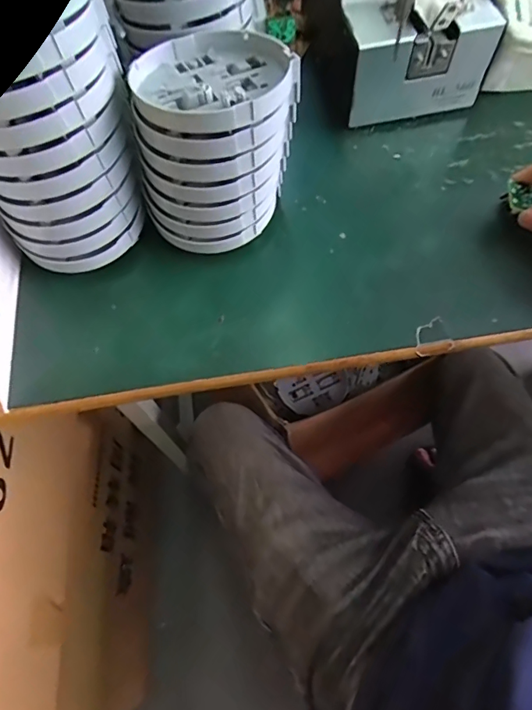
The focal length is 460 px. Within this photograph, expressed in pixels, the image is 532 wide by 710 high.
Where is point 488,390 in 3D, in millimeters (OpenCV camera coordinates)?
(278, 45, 578)

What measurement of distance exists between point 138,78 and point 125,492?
69.5 centimetres

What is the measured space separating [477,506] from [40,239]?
0.482m

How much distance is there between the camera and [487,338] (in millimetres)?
341

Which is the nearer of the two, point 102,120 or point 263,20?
point 102,120

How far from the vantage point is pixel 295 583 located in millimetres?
460

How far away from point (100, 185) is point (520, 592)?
46.6 centimetres

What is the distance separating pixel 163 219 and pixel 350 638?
0.401 meters

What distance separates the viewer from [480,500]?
0.490 meters

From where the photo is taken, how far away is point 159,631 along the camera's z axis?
932 mm

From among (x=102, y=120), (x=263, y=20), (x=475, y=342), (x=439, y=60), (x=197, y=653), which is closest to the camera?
(x=102, y=120)

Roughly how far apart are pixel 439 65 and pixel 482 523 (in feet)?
1.416

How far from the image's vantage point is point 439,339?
1.122ft

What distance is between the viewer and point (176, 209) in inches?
13.24

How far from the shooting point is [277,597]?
469 millimetres

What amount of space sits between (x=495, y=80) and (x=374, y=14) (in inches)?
5.43

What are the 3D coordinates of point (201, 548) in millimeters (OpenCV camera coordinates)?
(-142, 422, 1012)

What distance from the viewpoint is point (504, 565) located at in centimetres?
43.7

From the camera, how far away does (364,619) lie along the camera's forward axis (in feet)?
1.401

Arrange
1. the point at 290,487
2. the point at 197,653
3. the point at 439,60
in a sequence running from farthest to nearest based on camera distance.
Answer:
the point at 197,653
the point at 290,487
the point at 439,60

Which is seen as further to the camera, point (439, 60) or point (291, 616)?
point (291, 616)

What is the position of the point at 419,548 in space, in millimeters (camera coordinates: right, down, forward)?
(152, 192, 458)

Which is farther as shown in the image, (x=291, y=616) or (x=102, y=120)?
(x=291, y=616)
